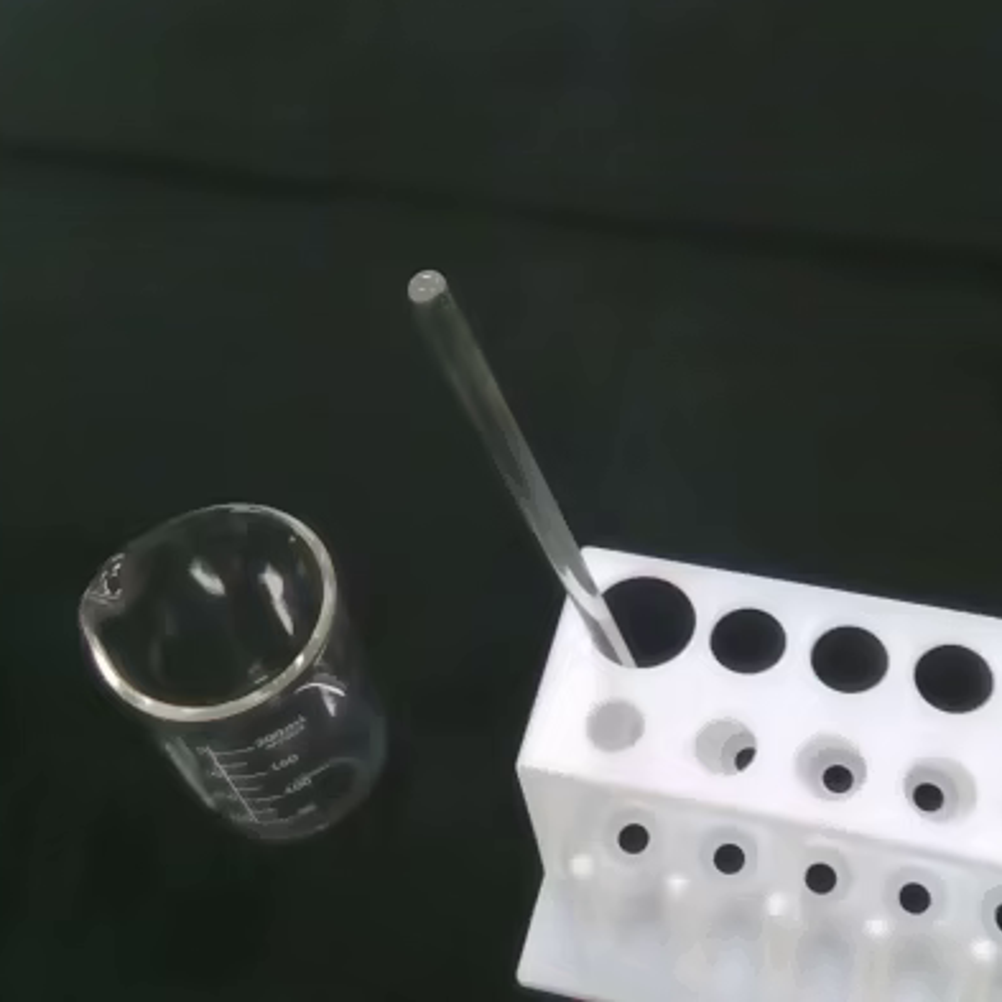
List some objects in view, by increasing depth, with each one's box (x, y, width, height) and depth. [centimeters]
glass stirring rod: [408, 270, 227, 395], 31.7 cm
glass beaker: [79, 505, 306, 334], 48.5 cm

